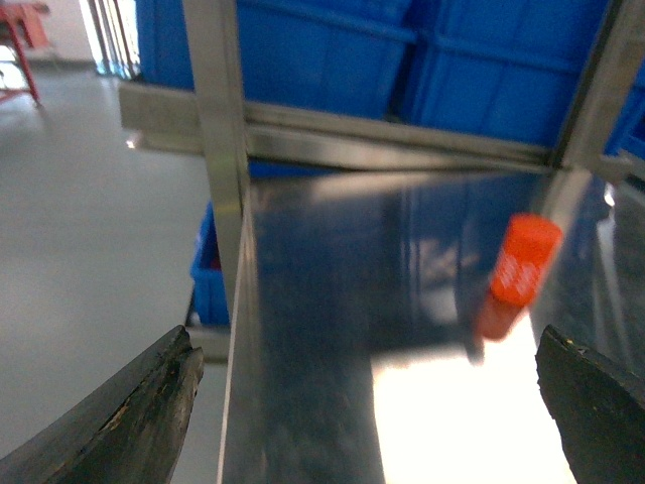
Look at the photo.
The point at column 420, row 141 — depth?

71.8 cm

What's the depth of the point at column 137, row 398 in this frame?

7.2 cm

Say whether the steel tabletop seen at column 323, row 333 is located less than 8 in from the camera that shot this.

no

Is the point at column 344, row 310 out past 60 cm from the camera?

no

